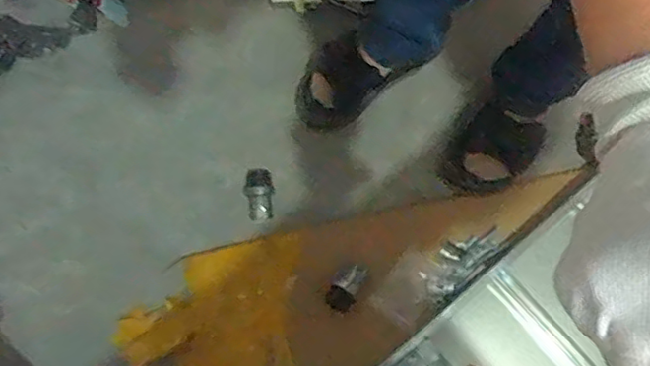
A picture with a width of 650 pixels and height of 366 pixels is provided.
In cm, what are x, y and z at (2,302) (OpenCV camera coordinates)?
(-44.0, 16.3, 83.0)

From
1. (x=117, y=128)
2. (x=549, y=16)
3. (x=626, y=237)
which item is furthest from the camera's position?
(x=117, y=128)

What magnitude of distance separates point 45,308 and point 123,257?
12.2 cm

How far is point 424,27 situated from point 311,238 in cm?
33.4

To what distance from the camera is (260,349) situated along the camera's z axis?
78.8cm

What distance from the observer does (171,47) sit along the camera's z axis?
0.933 metres

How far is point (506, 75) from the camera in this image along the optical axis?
32.03 inches

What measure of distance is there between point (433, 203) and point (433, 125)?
11.3 cm

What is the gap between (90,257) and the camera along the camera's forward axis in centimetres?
85.4

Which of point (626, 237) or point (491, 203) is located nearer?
point (626, 237)

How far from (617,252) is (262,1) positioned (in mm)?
865

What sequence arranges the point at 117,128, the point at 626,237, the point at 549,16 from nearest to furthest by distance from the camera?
the point at 626,237 → the point at 549,16 → the point at 117,128

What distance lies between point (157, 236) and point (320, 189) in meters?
0.243

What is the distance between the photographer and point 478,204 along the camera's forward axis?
0.817 meters

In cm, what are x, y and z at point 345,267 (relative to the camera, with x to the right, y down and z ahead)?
(2.7, 11.2, 80.7)

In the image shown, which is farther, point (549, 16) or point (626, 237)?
point (549, 16)

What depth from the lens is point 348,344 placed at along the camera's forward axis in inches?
31.39

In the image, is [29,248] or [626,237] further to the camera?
[29,248]

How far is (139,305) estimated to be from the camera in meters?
0.836

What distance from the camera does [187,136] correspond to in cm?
90.5

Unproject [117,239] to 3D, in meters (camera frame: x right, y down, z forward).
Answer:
(-0.294, 0.080, 0.863)

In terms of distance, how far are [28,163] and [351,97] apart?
18.92 inches

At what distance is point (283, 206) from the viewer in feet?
2.733
